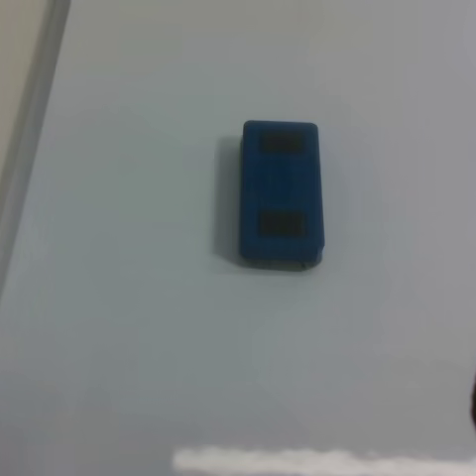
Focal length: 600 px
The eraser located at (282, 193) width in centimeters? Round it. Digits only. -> 6
